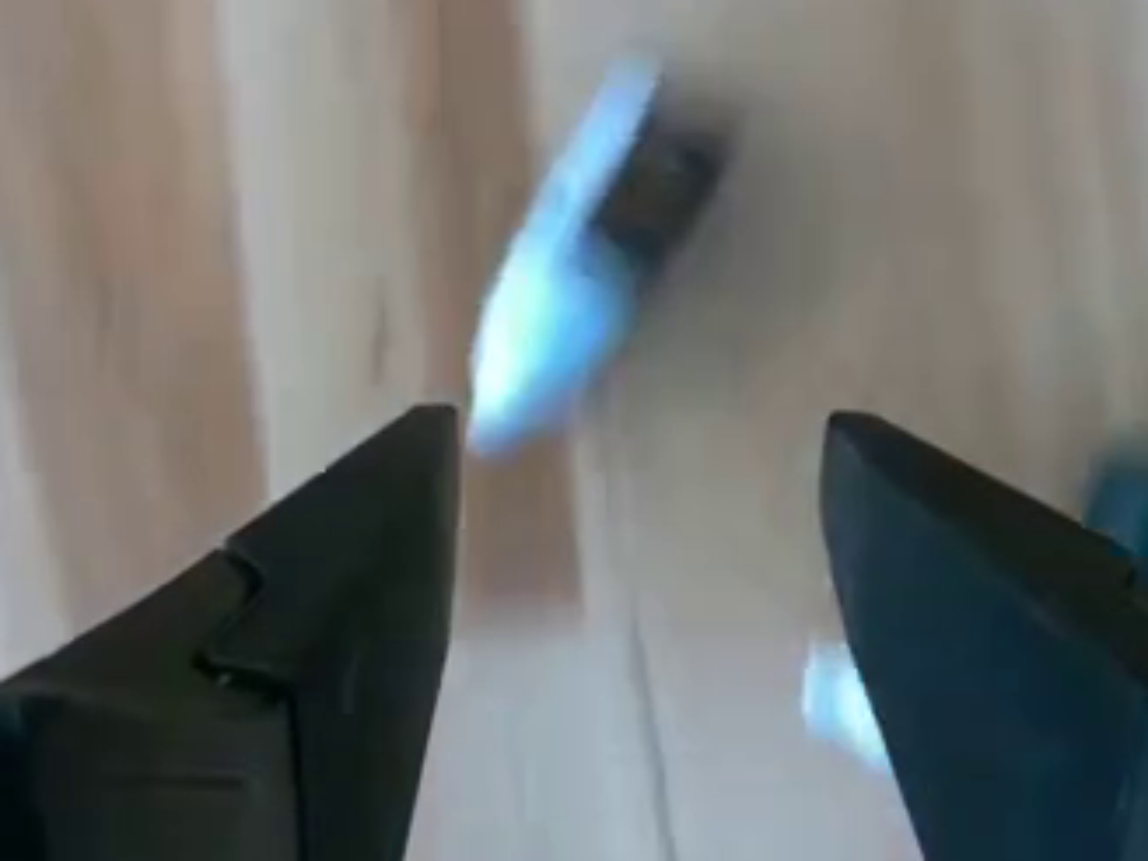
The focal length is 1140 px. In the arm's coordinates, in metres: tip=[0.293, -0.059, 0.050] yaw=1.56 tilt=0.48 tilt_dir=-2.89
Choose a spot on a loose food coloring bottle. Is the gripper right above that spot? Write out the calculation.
Loose food coloring bottle: pixel (593, 253)
Where the gripper would land: (678, 449)
Gap right in the picture ≈ -0.010 m
Gap up in the picture ≈ 0.025 m
Picture right, in the arm's axes = (cos(yaw), sin(yaw)) = (cos(1.56), sin(1.56)) = (0.011, 1.000)
Picture up, in the arm's axes = (-sin(yaw), cos(yaw)) = (-1.000, 0.011)
Move = gap right · picture right + gap up · picture up = -0.010 · (0.011, 1.000) + 0.025 · (-1.000, 0.011) = (-0.025, -0.010) m
Goal = tip + move = (0.293, -0.059) + (-0.025, -0.010) = (0.268, -0.069) m
Distance to move = √((-0.025)² + (-0.010)²) = 0.027 m
Lined up (within 0.02 m)? 0.027 ≥ 0.02, so no
